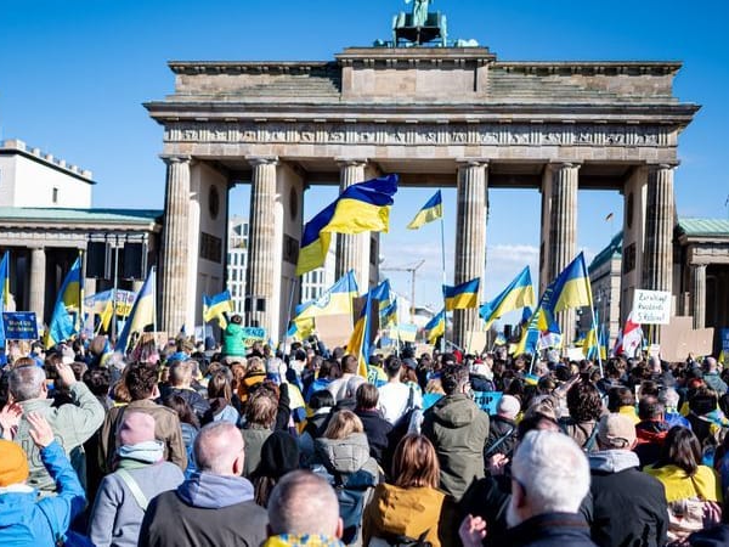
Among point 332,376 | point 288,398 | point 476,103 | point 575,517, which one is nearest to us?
point 575,517

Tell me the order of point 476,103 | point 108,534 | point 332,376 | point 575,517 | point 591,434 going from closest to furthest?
point 575,517 < point 108,534 < point 591,434 < point 332,376 < point 476,103

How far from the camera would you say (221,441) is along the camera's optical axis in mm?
4982

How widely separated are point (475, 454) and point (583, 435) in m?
0.94

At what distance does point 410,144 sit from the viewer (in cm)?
4935

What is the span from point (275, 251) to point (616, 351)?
1229 inches

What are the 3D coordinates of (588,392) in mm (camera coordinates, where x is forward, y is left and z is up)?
(7745, -1888, -998)

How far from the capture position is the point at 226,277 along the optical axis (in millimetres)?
60152

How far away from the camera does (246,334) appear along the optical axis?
27.2 metres

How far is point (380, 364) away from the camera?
17703 millimetres

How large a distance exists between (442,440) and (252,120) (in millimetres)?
44167

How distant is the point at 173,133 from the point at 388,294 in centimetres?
2573

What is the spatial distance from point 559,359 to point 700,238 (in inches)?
1119

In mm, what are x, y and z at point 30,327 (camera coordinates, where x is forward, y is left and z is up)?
(19640, 6977, -1132)

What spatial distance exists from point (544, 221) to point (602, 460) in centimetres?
4818

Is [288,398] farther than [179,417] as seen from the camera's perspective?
Yes

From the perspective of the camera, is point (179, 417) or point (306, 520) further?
point (179, 417)

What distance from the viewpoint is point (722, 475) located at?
23.5 ft

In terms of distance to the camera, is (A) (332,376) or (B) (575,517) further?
(A) (332,376)

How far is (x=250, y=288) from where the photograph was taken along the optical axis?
167 feet

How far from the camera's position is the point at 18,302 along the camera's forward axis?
205 feet

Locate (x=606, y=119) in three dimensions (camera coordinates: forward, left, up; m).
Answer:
(47.38, -12.50, 7.93)

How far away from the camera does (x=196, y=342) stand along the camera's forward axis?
28.3 m
